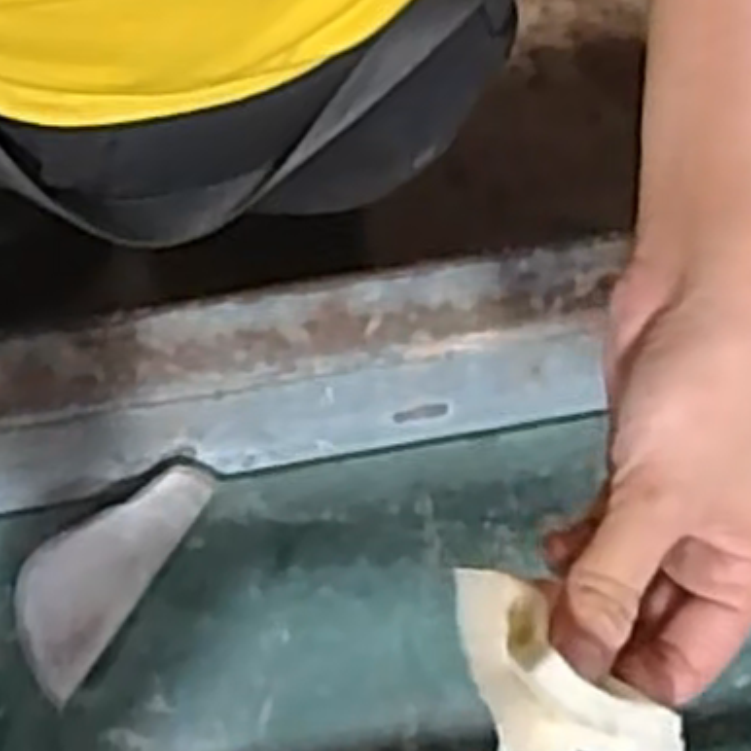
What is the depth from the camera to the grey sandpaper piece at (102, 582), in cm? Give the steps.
Edges: (198, 462), (40, 690)
Actual size parallel to the image plane ≈ 13.0 cm
Apparent size = √((198 - 40)² + (690 - 462)²) = 277 px
Focal length ≈ 1410 px
Depth = focal length · actual size / apparent size = 1410 · 13.0 / 277 = 66.2 cm
